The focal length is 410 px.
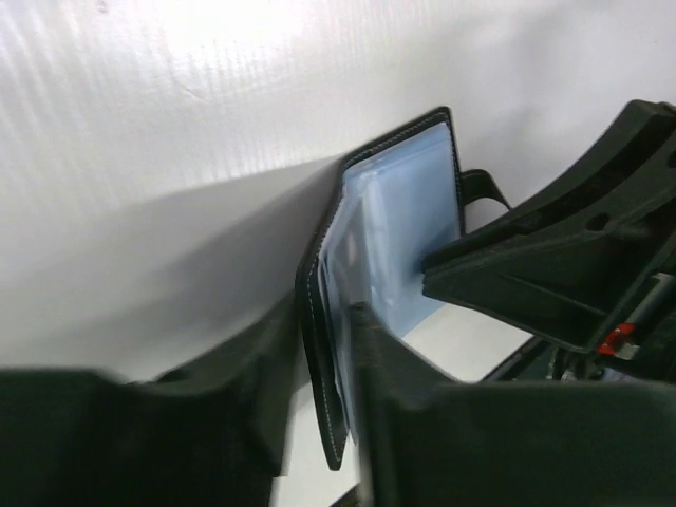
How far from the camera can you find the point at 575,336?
193 millimetres

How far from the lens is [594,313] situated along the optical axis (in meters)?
0.18

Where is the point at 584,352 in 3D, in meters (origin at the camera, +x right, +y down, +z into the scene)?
(0.114, 0.044, 0.191)

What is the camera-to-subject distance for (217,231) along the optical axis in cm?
15.5

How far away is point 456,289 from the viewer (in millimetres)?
198

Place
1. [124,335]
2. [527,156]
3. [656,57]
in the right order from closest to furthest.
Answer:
[124,335]
[527,156]
[656,57]

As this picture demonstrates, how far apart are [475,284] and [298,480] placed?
140 mm

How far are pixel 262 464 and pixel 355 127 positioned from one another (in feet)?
0.46

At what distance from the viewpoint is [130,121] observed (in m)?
0.13

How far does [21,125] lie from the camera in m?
0.11

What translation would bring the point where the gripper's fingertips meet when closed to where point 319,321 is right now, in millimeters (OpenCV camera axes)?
(-1, 3, -3)

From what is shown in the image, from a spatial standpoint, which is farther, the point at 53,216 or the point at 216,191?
the point at 216,191

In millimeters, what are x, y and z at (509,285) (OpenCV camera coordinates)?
(79, 13, 192)

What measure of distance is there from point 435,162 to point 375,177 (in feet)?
0.13

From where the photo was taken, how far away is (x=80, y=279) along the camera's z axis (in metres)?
0.13

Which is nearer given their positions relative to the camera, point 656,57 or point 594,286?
point 594,286

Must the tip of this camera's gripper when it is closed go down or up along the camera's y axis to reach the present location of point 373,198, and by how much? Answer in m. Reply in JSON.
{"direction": "up", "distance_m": 0.045}

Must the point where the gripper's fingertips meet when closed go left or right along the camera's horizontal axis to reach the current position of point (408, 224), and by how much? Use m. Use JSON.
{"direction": "right", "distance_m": 0.039}

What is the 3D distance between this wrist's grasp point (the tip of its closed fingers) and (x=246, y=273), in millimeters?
38

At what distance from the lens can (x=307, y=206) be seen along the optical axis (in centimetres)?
17.7

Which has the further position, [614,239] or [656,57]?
[656,57]

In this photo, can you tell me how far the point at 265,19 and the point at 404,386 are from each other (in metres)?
0.13

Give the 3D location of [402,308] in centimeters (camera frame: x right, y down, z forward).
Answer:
(3.3, 2.6, 21.7)

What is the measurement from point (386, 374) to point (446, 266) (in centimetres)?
12.7

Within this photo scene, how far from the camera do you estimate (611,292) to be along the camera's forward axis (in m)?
0.18

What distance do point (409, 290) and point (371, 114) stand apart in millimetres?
90

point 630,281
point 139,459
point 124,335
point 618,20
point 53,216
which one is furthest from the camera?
point 618,20
